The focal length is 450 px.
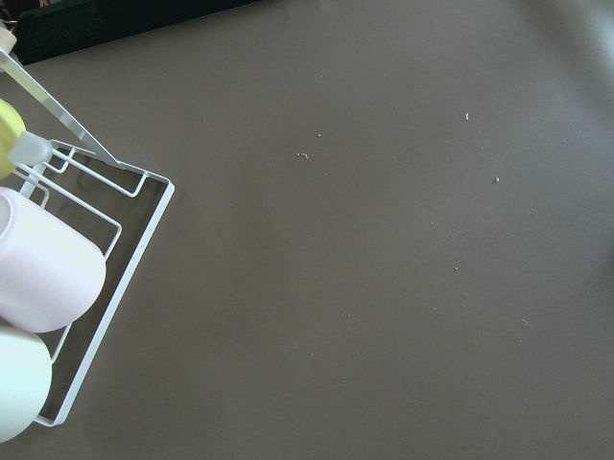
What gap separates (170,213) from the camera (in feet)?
1.365

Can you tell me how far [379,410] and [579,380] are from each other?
0.553 ft

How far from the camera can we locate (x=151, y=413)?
36.6cm

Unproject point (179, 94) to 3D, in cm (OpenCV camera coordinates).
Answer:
(-12.9, -14.0, 45.2)

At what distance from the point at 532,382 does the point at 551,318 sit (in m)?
0.057

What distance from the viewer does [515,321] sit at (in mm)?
383

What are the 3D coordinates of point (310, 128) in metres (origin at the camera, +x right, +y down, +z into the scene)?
(0.003, -0.102, 0.439)

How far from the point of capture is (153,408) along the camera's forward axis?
14.44 inches

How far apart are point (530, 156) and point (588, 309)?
0.486 ft

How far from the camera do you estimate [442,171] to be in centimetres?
42.3

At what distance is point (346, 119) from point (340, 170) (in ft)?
0.181

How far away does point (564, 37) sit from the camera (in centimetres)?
46.5

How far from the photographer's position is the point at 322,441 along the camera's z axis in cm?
35.8

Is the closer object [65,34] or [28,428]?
[28,428]

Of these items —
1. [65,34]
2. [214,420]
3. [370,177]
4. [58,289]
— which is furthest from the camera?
[65,34]

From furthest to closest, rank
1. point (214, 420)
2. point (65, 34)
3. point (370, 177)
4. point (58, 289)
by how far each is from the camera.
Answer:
point (65, 34)
point (370, 177)
point (214, 420)
point (58, 289)

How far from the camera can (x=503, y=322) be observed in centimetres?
38.3

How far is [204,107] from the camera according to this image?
447 mm

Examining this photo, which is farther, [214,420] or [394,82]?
[394,82]

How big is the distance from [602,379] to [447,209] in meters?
0.189

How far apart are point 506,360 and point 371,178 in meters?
0.197

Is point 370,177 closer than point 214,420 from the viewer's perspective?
No

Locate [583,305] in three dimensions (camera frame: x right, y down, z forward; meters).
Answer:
(0.239, 0.063, 0.386)
